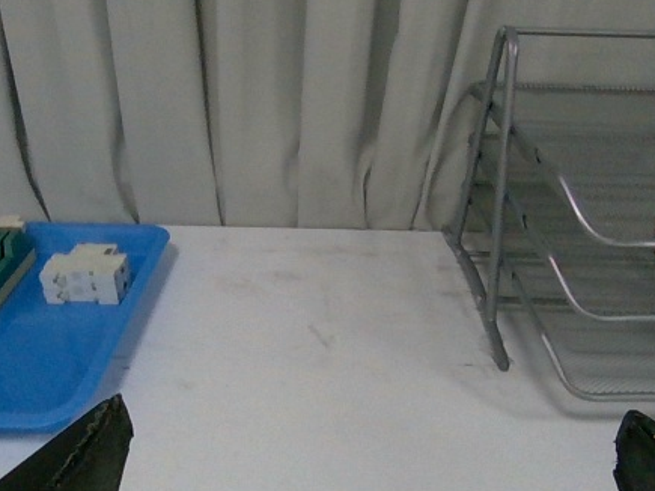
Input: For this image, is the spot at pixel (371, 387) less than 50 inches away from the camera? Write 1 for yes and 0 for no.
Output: 1
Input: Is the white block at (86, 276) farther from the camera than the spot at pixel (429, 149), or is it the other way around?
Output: The spot at pixel (429, 149).
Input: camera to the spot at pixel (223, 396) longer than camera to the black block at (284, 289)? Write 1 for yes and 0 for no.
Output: Not in frame.
